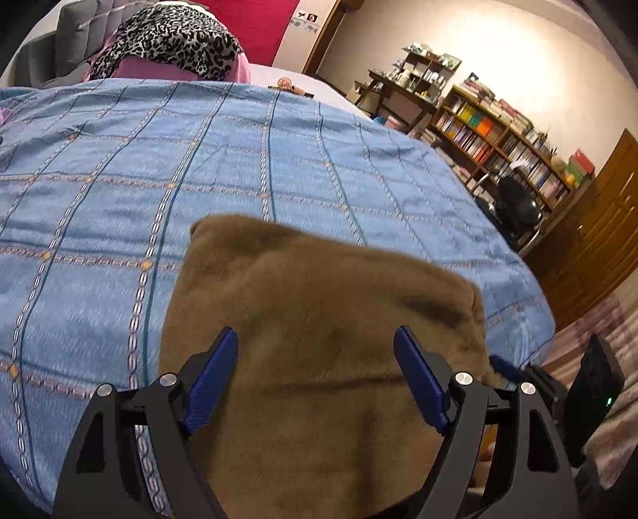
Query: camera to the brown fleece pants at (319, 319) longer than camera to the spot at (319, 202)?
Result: no
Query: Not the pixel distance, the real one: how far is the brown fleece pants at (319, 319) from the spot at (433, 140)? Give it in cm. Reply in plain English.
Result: The real-world distance between the brown fleece pants at (319, 319) and the spot at (433, 140) is approximately 273.9 centimeters.
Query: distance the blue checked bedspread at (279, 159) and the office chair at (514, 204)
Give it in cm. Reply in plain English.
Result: A string stretched from the blue checked bedspread at (279, 159) to the office chair at (514, 204) would measure 175.7 centimeters.
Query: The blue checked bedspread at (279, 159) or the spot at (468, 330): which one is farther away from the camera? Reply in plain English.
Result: Comparing how far the blue checked bedspread at (279, 159) and the spot at (468, 330) are from the camera, the farther is the blue checked bedspread at (279, 159).
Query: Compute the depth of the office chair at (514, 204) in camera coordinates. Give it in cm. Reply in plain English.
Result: The estimated depth of the office chair at (514, 204) from the camera is 130.2 centimeters.
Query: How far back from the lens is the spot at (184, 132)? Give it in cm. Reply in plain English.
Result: In this image, the depth of the spot at (184, 132) is roughly 35.4 centimeters.
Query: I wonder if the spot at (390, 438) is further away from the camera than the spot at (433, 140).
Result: no
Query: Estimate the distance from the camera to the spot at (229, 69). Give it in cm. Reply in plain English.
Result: The camera's distance to the spot at (229, 69) comes out to 71.2 centimeters.
